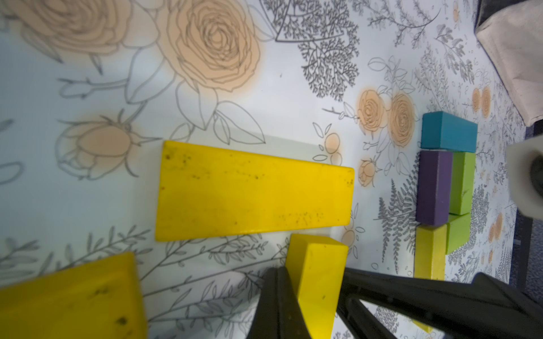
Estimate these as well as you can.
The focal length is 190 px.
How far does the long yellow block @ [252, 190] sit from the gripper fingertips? 49 mm
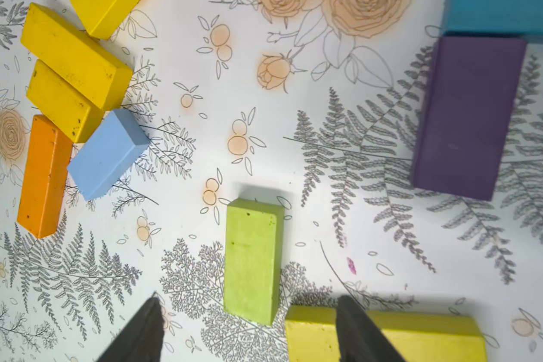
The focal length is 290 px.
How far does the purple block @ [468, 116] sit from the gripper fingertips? 112 mm
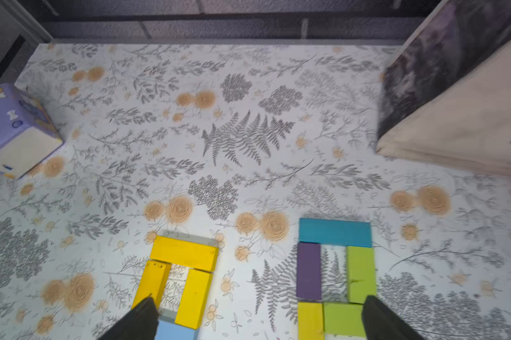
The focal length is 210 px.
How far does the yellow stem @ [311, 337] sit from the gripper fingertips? 190 mm
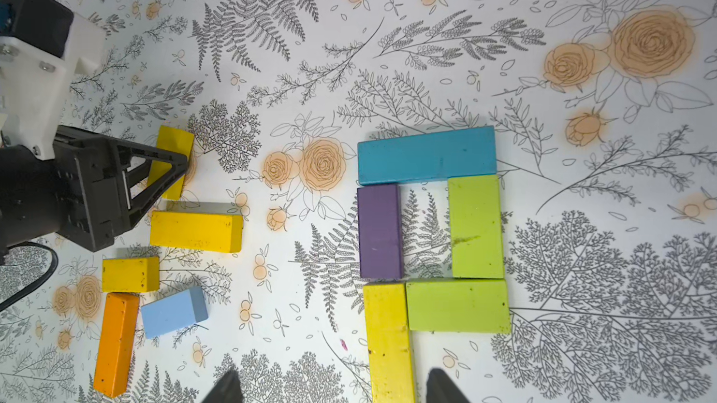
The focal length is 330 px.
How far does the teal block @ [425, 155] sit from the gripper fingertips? 161 mm
